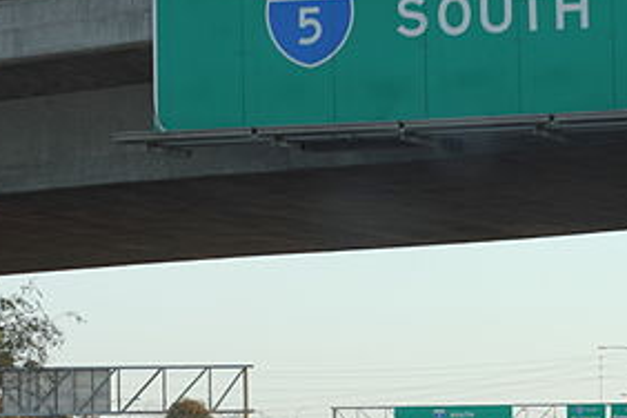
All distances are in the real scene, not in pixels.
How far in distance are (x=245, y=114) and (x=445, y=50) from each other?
277cm

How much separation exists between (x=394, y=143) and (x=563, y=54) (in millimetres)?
2618

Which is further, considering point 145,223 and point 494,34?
point 145,223

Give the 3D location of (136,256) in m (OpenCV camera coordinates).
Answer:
(-3.25, 0.88, 38.20)

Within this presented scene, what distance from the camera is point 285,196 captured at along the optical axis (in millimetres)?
30590

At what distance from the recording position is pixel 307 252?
37739 mm

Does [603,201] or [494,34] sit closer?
[494,34]

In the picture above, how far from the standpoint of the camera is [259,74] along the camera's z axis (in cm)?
2690

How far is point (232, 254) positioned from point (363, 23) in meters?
12.1

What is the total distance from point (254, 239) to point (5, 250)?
4816mm

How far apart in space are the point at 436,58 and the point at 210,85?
302 cm

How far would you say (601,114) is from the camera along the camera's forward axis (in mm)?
25306

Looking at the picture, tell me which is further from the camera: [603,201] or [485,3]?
[603,201]

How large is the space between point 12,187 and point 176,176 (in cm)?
263

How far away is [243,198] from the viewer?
101 feet

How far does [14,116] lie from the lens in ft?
98.9

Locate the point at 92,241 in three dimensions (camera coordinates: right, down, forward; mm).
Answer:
(-3799, 553, 35706)

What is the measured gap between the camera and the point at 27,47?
92.1 ft

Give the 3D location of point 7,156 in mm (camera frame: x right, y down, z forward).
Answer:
(-4405, -754, 29963)

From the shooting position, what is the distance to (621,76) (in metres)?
25.4

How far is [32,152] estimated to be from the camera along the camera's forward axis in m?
29.7
